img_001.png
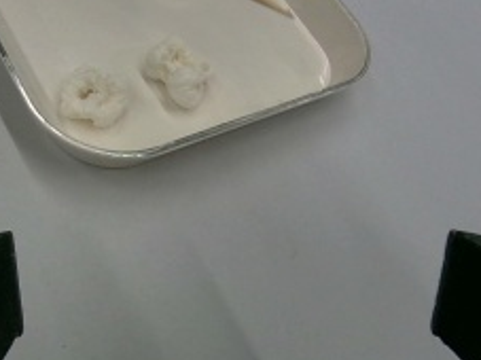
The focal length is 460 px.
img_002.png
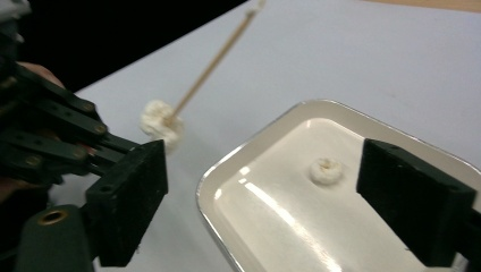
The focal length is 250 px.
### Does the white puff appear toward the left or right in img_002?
right

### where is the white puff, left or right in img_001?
left

